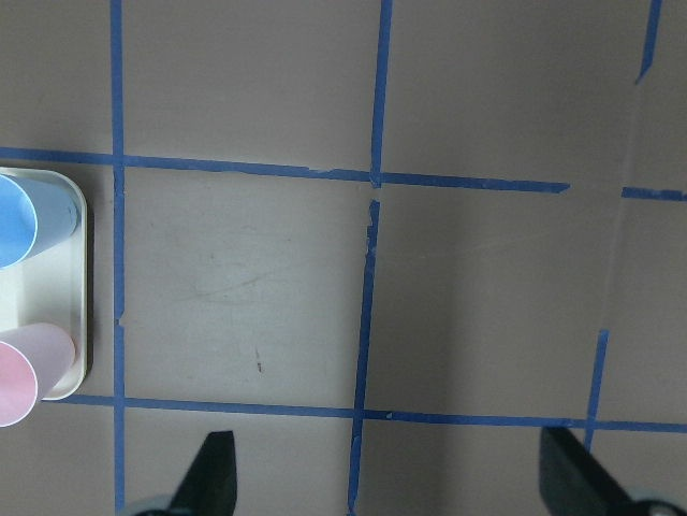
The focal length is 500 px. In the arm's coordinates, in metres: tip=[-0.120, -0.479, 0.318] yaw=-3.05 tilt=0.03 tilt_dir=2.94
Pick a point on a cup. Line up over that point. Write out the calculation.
Cup: pixel (37, 352)
Where the gripper would land: (351, 277)
Gap right in the picture ≈ -0.270 m
Gap up in the picture ≈ -0.049 m
Picture right, in the arm's axes = (cos(yaw), sin(yaw)) = (cos(-3.05), sin(-3.05)) = (-0.996, -0.091)
Picture up, in the arm's axes = (-sin(yaw), cos(yaw)) = (0.091, -0.996)
Move = gap right * picture right + gap up * picture up = -0.270 * (-0.996, -0.091) + (-0.049) * (0.091, -0.996) = (0.264, 0.073) m
Goal = tip + move = (-0.120, -0.479) + (0.264, 0.073) = (0.144, -0.406) m
Length of the move = sqrt(0.264^2 + 0.073^2) = 0.274 m
Lined up already (within 0.02 m)? 0.274 >= 0.02, so no
